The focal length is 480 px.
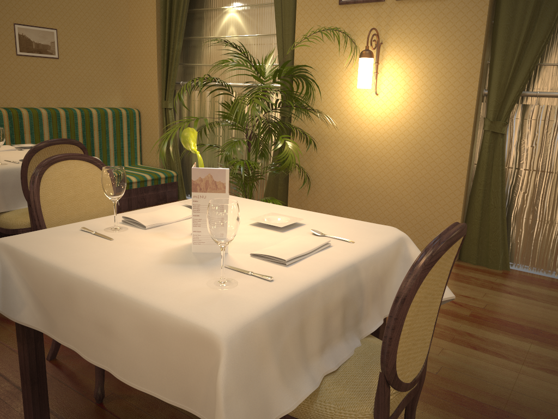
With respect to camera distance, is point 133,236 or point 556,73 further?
point 556,73

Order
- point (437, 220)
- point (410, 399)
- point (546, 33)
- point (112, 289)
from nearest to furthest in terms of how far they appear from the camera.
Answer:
point (112, 289), point (410, 399), point (546, 33), point (437, 220)

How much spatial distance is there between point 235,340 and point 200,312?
12 cm

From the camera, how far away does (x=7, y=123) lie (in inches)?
179

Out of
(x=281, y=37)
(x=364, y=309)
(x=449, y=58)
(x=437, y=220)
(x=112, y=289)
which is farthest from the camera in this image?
(x=281, y=37)

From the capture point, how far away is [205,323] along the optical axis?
3.56 feet

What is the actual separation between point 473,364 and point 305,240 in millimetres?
1314

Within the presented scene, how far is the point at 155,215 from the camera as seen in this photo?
1901 mm

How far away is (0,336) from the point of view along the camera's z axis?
2.47m

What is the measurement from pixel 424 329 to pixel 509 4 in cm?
294

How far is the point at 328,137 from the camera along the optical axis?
4.37 metres

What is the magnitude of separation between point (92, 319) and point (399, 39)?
3.38 metres

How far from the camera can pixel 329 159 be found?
4.41 m

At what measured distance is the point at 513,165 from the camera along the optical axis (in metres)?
3.70

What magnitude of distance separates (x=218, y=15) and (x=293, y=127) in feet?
6.05

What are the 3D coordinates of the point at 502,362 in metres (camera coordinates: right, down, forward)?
(1.11, 0.76, 2.41)

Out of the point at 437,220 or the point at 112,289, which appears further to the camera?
the point at 437,220

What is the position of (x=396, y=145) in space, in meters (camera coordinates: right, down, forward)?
(0.98, -0.53, 4.02)

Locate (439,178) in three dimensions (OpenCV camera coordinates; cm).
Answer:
(128, -25, 386)

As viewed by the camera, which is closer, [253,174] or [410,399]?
[410,399]

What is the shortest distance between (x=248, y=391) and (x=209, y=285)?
321 mm

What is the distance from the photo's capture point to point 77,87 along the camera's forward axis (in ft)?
17.3

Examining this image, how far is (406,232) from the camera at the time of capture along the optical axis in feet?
13.4
